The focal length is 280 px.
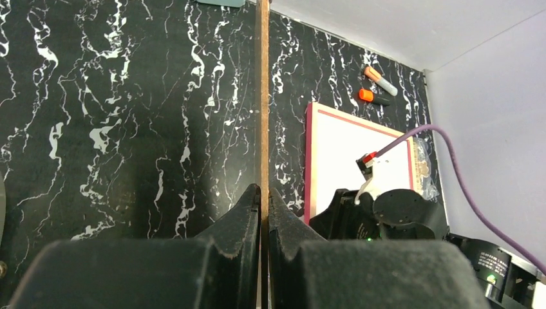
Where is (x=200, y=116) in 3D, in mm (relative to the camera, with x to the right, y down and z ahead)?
(-118, -72, 486)

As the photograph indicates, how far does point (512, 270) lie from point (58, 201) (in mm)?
542

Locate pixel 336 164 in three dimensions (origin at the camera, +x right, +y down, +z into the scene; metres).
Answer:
(0.149, 0.016, 0.609)

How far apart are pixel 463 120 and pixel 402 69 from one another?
23.0 cm

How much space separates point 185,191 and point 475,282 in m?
0.446

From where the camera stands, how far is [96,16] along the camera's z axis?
17.33 inches

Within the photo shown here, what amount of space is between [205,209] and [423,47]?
29.97 inches

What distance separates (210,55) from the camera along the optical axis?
524 millimetres

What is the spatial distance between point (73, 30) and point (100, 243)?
0.516 meters

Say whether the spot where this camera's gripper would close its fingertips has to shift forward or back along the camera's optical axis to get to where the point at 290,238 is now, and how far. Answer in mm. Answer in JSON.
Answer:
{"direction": "back", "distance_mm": 71}

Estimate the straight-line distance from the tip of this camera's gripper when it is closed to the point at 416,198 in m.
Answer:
0.236

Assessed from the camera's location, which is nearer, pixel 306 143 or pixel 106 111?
pixel 106 111

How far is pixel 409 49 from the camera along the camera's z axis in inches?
31.63

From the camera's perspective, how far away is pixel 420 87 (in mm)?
854

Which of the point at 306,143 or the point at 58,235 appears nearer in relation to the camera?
the point at 58,235

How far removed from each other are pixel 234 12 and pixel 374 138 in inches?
17.05

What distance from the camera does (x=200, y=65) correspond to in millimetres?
509

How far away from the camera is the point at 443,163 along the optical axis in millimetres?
823

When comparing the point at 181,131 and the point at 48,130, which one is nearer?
the point at 48,130

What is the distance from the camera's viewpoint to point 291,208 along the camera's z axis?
534 mm

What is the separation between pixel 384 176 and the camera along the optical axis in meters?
0.403

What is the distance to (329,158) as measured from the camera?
60.4 cm

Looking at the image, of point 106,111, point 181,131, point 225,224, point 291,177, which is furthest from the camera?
point 291,177

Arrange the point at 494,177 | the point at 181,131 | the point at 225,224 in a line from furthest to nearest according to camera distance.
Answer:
the point at 494,177 → the point at 181,131 → the point at 225,224

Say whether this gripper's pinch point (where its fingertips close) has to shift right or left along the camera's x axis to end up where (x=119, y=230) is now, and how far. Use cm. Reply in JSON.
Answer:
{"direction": "left", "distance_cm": 20.7}

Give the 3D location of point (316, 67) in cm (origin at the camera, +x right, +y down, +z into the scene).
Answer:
(11.4, -21.2, 65.4)

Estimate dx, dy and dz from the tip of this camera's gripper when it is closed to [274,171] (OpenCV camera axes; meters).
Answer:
(0.015, 0.010, 0.385)
